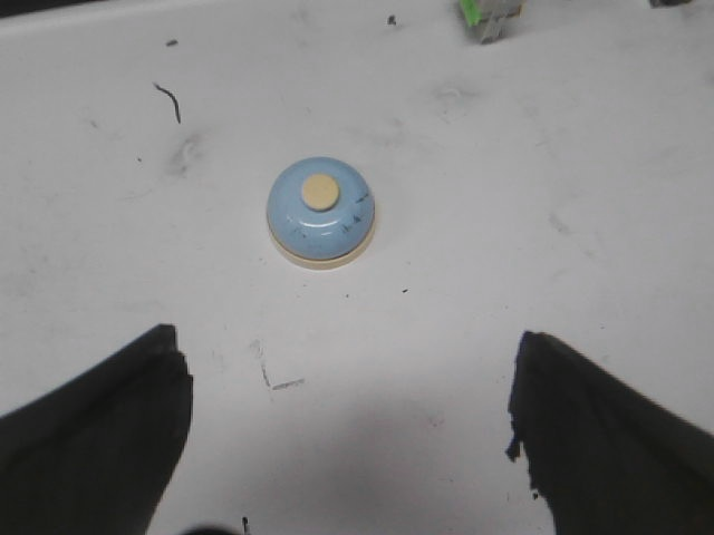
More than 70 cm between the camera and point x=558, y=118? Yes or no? no
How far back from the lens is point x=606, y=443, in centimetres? 8.2
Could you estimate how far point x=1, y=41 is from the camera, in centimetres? 35.6
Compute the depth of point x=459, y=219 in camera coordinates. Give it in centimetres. 32.5
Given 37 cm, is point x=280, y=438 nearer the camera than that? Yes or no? yes
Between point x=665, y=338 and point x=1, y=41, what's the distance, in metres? 0.443
